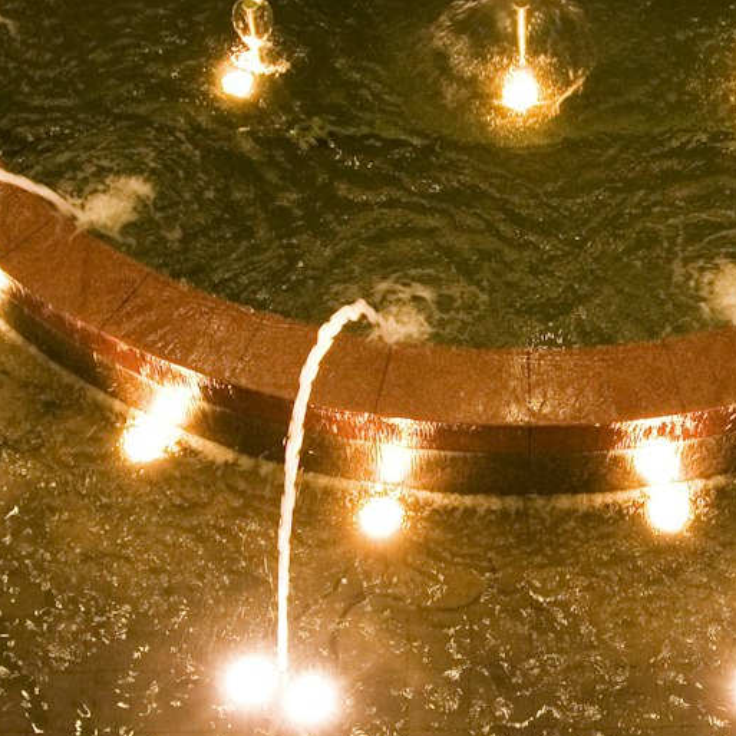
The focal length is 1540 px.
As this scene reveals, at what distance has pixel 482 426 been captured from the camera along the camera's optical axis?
608cm

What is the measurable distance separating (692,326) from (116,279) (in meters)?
2.46

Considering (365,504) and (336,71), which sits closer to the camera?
(365,504)

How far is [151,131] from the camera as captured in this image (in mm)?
7551

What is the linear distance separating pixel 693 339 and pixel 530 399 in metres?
0.74

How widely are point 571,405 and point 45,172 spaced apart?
9.45 feet

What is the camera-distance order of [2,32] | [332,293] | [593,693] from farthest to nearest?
[2,32], [332,293], [593,693]

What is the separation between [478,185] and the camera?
7126mm

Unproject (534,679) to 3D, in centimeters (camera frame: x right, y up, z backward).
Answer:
(64, -120, -587)

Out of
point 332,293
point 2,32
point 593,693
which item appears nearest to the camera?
point 593,693

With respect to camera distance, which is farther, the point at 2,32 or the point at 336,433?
the point at 2,32

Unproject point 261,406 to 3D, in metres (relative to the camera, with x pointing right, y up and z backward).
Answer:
(-0.43, -0.16, -6.35)

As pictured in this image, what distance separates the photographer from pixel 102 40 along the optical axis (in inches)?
314

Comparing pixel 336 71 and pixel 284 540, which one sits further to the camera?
pixel 336 71

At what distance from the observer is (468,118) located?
7.39 metres

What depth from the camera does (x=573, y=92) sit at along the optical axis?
7.45 meters

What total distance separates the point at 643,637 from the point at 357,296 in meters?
1.97

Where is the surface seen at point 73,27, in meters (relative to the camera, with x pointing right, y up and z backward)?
(-1.48, 1.73, -8.05)

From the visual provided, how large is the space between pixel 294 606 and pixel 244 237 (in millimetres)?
1816

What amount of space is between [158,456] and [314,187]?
4.87 feet

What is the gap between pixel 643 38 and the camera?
7.67 m

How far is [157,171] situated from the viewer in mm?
7383

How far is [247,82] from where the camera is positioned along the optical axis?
7678 mm
